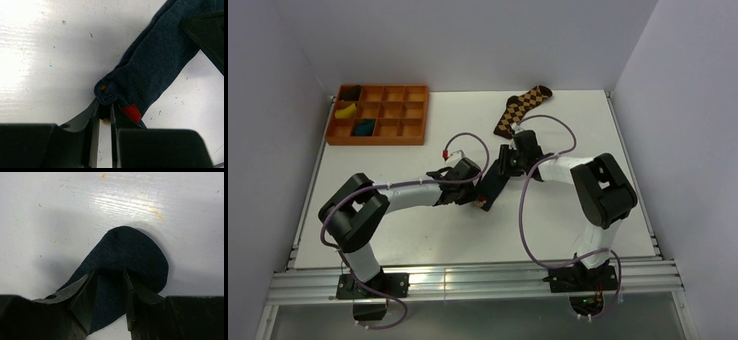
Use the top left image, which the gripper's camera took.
Q: I need the distance between the fingertips and the small roll at [106, 92].
A: I estimate 0.4 in.
Q: Does the sock at [157, 63] lie on the left-hand or right-hand side of the gripper?
A: right
Q: Going 4 in along the direction the fingers point: short of the sock at [157, 63] still? Yes or no?
A: no
